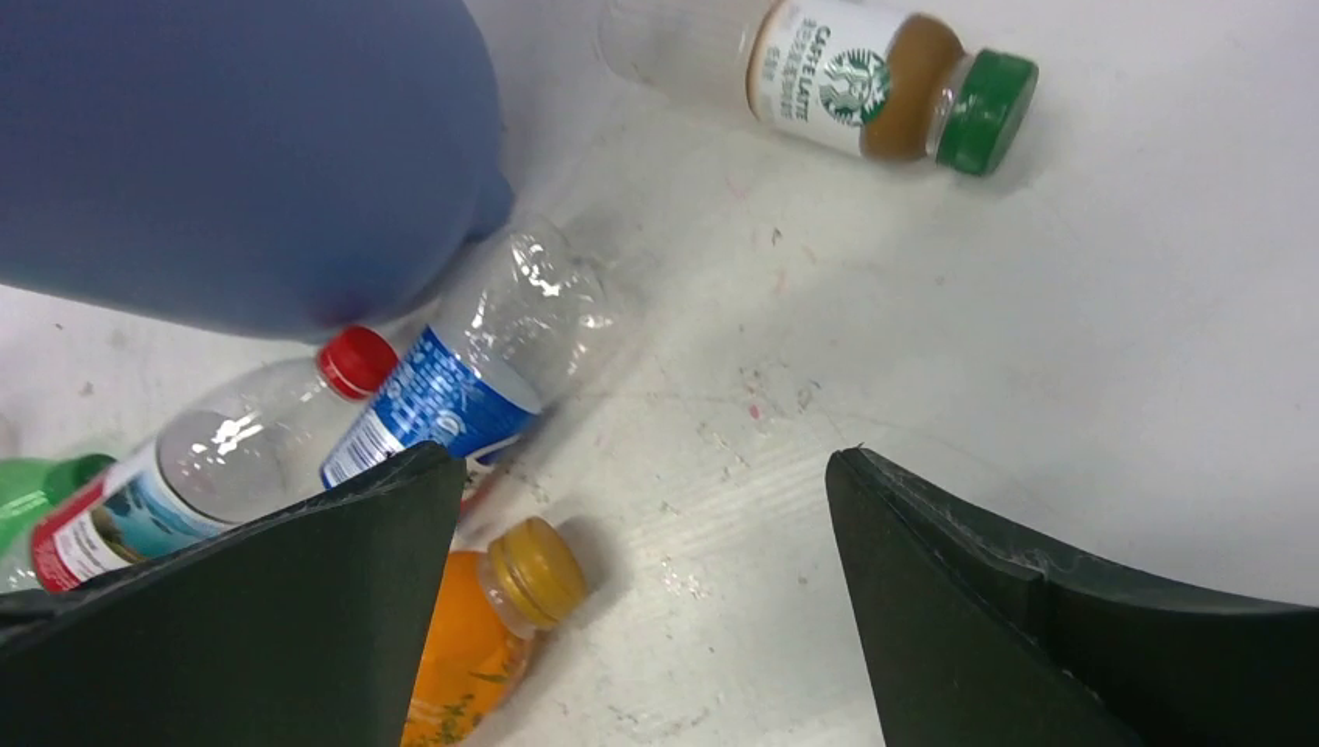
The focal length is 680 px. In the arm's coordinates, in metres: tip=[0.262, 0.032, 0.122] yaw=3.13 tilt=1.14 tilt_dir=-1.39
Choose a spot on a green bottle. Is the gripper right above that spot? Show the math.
Green bottle: at (39, 481)
Going straight down, the gripper lands at: (764, 487)
Error right in the picture ≈ -0.389 m
Error up in the picture ≈ 0.007 m
Picture right, in the arm's axes = (cos(yaw), sin(yaw)) = (cos(3.13), sin(3.13)) = (-1.000, 0.012)
Picture up, in the arm's axes = (-sin(yaw), cos(yaw)) = (-0.012, -1.000)
Move = error right * picture right + error up * picture up = -0.389 * (-1.000, 0.012) + 0.007 * (-0.012, -1.000) = (0.389, -0.012) m
Goal = tip + move = (0.262, 0.032) + (0.389, -0.012) = (0.651, 0.020) m
Distance to move = sqrt(0.389^2 + (-0.012)^2) = 0.389 m
Lined up (within 0.02 m)? 0.389 >= 0.02, so no
